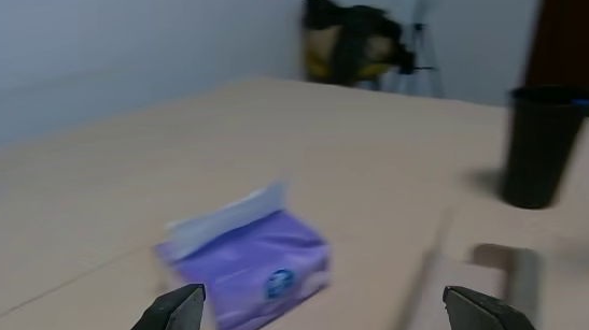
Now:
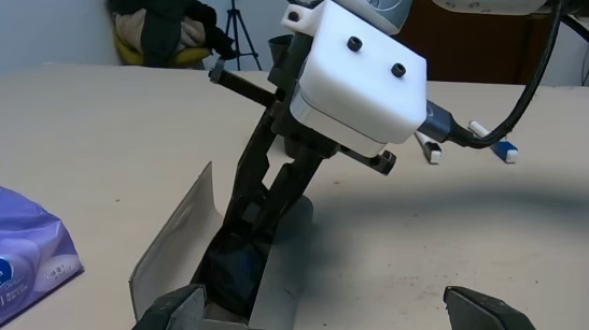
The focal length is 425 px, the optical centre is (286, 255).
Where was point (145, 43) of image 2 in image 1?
[336, 58]
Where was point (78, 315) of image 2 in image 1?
[330, 323]
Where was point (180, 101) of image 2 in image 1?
[383, 127]
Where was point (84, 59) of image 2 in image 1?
[275, 70]
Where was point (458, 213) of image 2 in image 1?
out of view
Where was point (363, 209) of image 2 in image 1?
out of view
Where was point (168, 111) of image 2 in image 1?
[373, 137]
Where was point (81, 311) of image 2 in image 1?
[333, 320]
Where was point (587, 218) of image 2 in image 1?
out of view
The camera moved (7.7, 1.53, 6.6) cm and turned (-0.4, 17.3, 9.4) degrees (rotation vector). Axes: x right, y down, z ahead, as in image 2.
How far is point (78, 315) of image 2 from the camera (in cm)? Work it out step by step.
Same point in image 1: (330, 323)
Lens distortion: small
With the camera's turn undone = (330, 323) rotated by (0.4, -17.3, -9.4) degrees = (212, 323)
Parallax in x = 212 - 78 = 134 px
Pixels from centre = 212 - 286 = -74 px
Depth = (focal length × move right - pixels from centre × move ahead) / parallax = (425 × 7.7 - (-74) × 6.6) / 134 = (3272.5 - (-488.4)) / 134 = 3760.9 / 134 = 28.1 cm
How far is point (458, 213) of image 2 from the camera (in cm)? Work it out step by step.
Same point in image 1: out of view, so can't triangulate
Depth ≈ 34.6 cm
